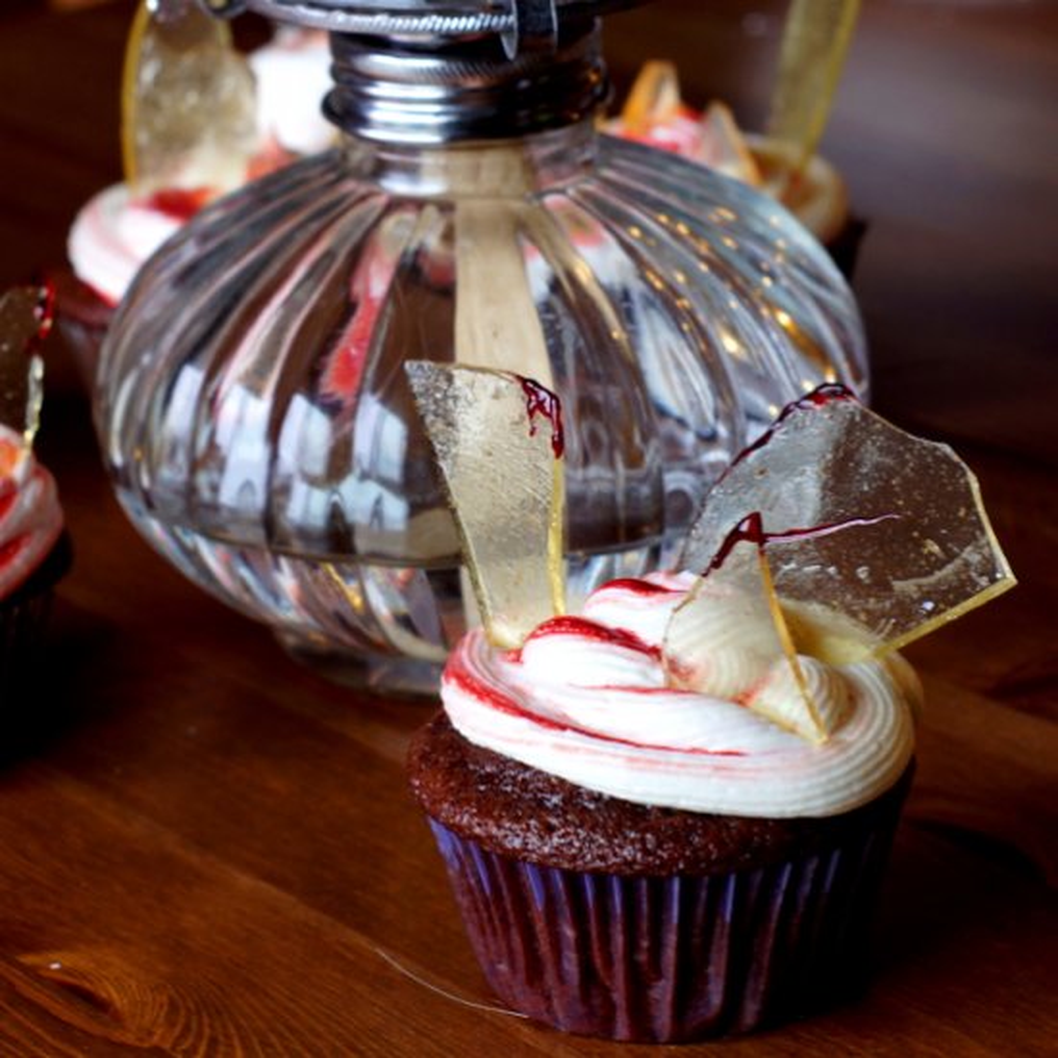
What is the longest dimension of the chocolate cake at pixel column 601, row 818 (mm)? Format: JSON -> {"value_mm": 69}
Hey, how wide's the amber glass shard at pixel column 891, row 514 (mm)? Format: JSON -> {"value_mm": 43}
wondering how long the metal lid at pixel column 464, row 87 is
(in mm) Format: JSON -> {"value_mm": 48}
